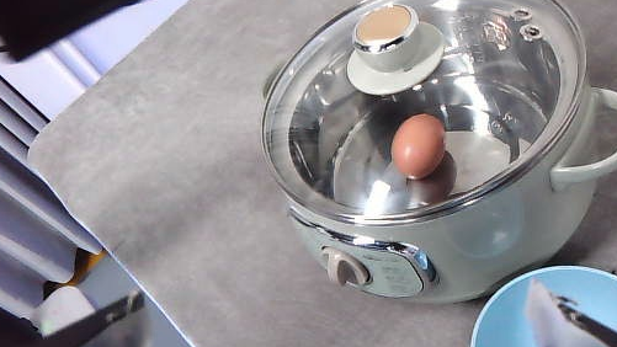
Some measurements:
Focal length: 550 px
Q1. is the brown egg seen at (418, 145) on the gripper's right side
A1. yep

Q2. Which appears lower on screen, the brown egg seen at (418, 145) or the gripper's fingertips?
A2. the gripper's fingertips

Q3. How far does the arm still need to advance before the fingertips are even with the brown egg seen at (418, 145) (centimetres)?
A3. 29.9

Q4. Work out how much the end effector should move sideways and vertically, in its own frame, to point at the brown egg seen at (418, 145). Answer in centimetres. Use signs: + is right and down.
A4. [5.7, 4.3]

